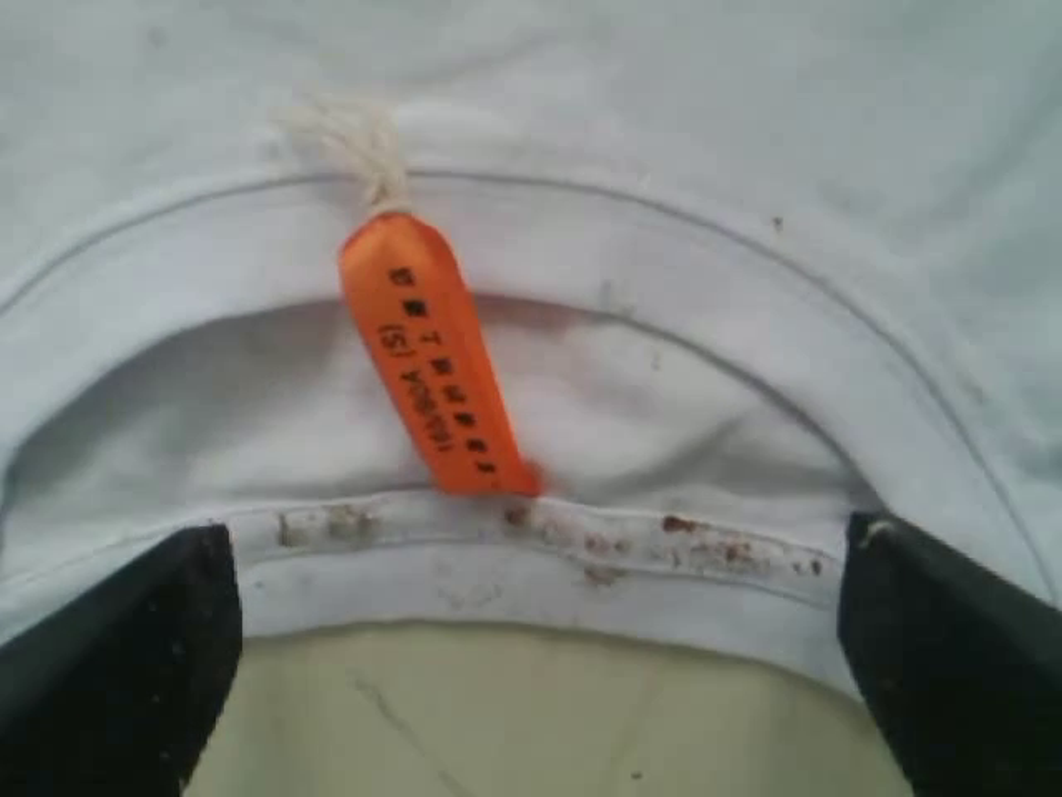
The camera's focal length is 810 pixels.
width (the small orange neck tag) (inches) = 0.6
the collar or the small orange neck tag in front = small orange neck tag
